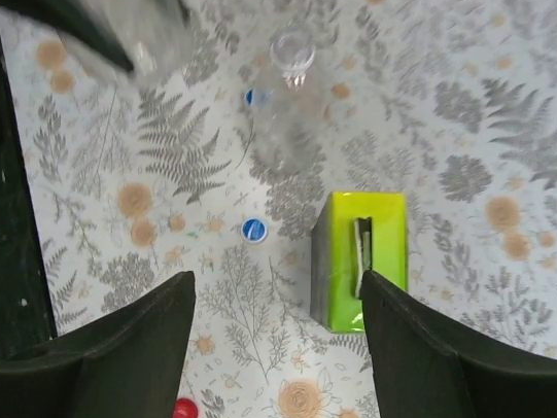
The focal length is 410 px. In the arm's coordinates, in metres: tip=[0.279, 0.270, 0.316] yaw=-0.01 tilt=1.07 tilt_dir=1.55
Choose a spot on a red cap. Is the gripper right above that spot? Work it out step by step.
Red cap: at (185, 412)
Spot straight below the gripper: (274, 299)
Error right in the picture: about -0.091 m
Error up in the picture: about -0.117 m
Picture right, in the arm's axes = (cos(yaw), sin(yaw)) = (cos(-0.01), sin(-0.01)) = (1.000, -0.010)
Picture up, in the arm's axes = (-sin(yaw), cos(yaw)) = (0.010, 1.000)
Move = error right * picture right + error up * picture up = -0.091 * (1.000, -0.010) + (-0.117) * (0.010, 1.000) = (-0.092, -0.116) m
Target = tip + move = (0.279, 0.270) + (-0.092, -0.116) = (0.187, 0.154) m
Distance to move = sqrt((-0.092)^2 + (-0.116)^2) = 0.148 m
Lined up (within 0.02 m)? 0.148 >= 0.02, so no
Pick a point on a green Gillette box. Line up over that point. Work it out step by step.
Green Gillette box: at (359, 230)
Spot straight below the gripper: (274, 299)
Error right in the picture: about 0.057 m
Error up in the picture: about 0.042 m
Picture right, in the arm's axes = (cos(yaw), sin(yaw)) = (cos(-0.01), sin(-0.01)) = (1.000, -0.010)
Picture up, in the arm's axes = (-sin(yaw), cos(yaw)) = (0.010, 1.000)
Move = error right * picture right + error up * picture up = 0.057 * (1.000, -0.010) + 0.042 * (0.010, 1.000) = (0.057, 0.041) m
Target = tip + move = (0.279, 0.270) + (0.057, 0.041) = (0.336, 0.311) m
Distance to move = sqrt(0.057^2 + 0.041^2) = 0.070 m
Lined up before the move (within 0.02 m)? 0.070 >= 0.02, so no
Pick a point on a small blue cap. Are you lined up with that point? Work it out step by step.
Small blue cap: at (254, 230)
Spot straight below the gripper: (274, 299)
Error right in the picture: about -0.022 m
Error up in the picture: about 0.075 m
Picture right, in the arm's axes = (cos(yaw), sin(yaw)) = (cos(-0.01), sin(-0.01)) = (1.000, -0.010)
Picture up, in the arm's axes = (-sin(yaw), cos(yaw)) = (0.010, 1.000)
Move = error right * picture right + error up * picture up = -0.022 * (1.000, -0.010) + 0.075 * (0.010, 1.000) = (-0.021, 0.075) m
Target = tip + move = (0.279, 0.270) + (-0.021, 0.075) = (0.258, 0.345) m
Distance to move = sqrt((-0.021)^2 + 0.075^2) = 0.078 m
Lined up (within 0.02 m)? 0.078 >= 0.02, so no
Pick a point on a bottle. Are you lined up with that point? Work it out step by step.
Bottle: at (286, 98)
Spot straight below the gripper: (274, 299)
Error right in the picture: about 0.009 m
Error up in the picture: about 0.148 m
Picture right, in the arm's axes = (cos(yaw), sin(yaw)) = (cos(-0.01), sin(-0.01)) = (1.000, -0.010)
Picture up, in the arm's axes = (-sin(yaw), cos(yaw)) = (0.010, 1.000)
Move = error right * picture right + error up * picture up = 0.009 * (1.000, -0.010) + 0.148 * (0.010, 1.000) = (0.010, 0.148) m
Target = tip + move = (0.279, 0.270) + (0.010, 0.148) = (0.289, 0.418) m
Distance to move = sqrt(0.010^2 + 0.148^2) = 0.148 m
Lined up (within 0.02 m)? 0.148 >= 0.02, so no
